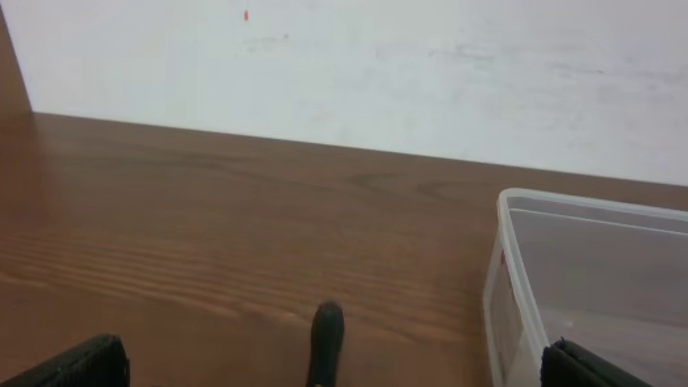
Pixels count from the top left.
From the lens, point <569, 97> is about 55.0 centimetres away.
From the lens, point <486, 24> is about 51.8 centimetres away.
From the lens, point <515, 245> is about 26.3 centimetres away.
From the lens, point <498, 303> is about 29.5 centimetres away.
